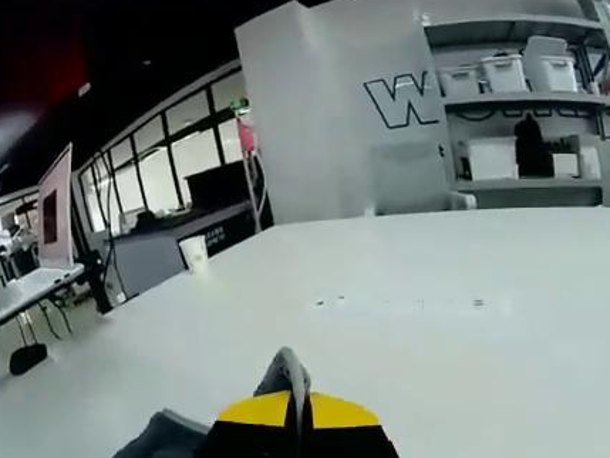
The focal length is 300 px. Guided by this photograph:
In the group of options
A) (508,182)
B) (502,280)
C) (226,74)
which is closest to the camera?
(502,280)

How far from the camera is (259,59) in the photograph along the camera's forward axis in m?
2.42

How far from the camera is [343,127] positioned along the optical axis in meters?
2.41

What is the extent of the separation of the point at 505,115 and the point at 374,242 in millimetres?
2246

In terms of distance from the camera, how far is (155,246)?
6.622 feet

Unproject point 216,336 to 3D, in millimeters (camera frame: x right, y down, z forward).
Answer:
(-120, 146, 380)

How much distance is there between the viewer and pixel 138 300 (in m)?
0.58

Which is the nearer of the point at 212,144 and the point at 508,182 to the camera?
the point at 508,182

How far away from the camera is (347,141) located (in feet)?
8.01

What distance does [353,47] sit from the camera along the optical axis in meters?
2.33

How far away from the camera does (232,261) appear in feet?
2.48

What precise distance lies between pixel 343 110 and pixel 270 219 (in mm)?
1176

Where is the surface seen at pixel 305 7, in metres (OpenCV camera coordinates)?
(0.027, -2.097, 2.272)

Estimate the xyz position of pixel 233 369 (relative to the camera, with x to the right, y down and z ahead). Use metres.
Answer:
(-0.078, 0.155, 0.301)

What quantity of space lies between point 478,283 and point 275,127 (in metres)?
2.40

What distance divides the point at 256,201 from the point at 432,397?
2.56 metres

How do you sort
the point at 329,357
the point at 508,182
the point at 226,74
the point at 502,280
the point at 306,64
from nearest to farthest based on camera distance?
the point at 329,357
the point at 502,280
the point at 508,182
the point at 306,64
the point at 226,74

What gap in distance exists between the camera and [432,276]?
0.44m

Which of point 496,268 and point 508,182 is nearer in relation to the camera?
point 496,268

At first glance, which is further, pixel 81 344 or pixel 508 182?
pixel 508 182

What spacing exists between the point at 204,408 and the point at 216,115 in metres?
3.84

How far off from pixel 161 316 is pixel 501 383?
0.52m

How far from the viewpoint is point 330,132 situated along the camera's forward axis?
2.35 meters
